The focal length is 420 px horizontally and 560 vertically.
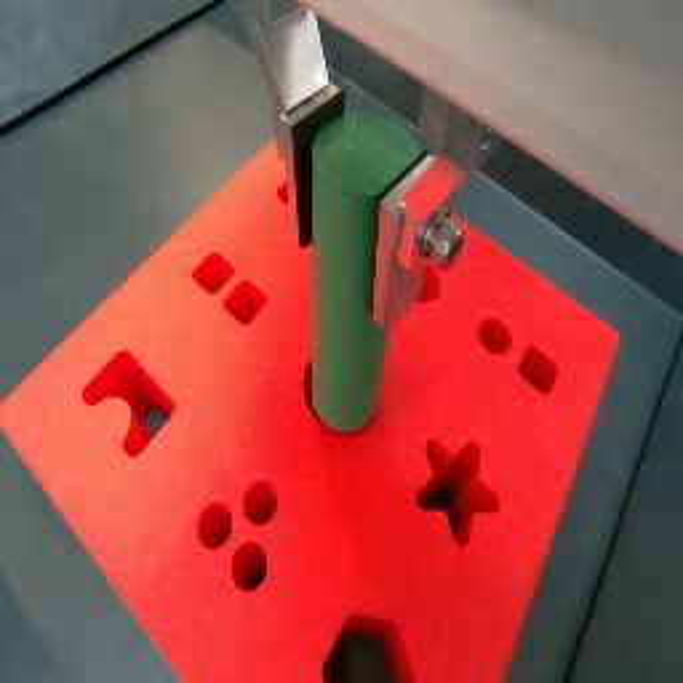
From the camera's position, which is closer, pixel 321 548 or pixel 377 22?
pixel 377 22

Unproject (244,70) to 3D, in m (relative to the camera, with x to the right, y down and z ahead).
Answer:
(-0.087, -0.197, 0.400)

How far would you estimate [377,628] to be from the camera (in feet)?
0.58

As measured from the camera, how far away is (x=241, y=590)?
167 millimetres

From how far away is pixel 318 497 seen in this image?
0.18 m

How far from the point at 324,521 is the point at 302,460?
2.3 centimetres

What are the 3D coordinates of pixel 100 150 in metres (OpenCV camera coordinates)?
(-0.196, -0.120, 0.347)

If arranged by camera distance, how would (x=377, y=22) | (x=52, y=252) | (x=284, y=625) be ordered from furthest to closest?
(x=52, y=252) → (x=284, y=625) → (x=377, y=22)

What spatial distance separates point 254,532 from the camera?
0.18 m

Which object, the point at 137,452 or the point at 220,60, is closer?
the point at 137,452

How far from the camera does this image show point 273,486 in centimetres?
18.5

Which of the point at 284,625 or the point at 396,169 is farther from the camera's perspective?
the point at 284,625

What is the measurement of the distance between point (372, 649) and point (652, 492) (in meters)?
0.17

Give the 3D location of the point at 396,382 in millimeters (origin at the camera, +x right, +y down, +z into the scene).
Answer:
(31, 16, 210)

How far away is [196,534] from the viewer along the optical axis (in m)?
0.17

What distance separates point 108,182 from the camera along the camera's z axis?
0.33 m

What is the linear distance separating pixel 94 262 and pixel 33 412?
12.6cm

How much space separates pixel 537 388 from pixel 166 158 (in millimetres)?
308

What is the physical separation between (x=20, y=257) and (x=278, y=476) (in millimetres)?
246

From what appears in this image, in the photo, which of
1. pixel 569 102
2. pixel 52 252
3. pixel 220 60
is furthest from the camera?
pixel 220 60

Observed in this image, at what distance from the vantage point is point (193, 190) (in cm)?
33.1

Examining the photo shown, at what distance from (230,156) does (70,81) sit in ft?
0.54

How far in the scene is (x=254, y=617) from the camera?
16.3cm
